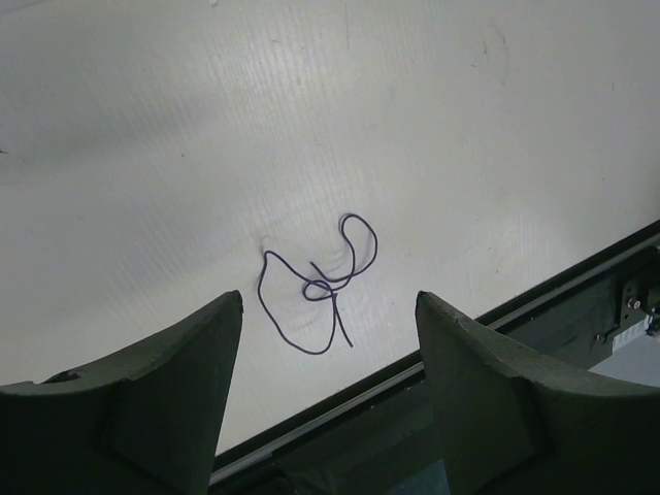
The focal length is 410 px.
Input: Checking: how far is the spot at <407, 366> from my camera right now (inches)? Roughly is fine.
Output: Somewhere near 15 inches.
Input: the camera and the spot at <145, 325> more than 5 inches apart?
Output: Yes
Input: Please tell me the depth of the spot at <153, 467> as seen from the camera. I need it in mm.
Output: Its depth is about 78 millimeters.
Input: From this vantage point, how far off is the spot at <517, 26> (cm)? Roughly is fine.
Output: It's 28 centimeters away.
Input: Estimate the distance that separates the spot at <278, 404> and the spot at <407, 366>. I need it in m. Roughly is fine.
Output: Close to 0.13 meters.
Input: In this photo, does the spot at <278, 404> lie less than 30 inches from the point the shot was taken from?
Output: Yes
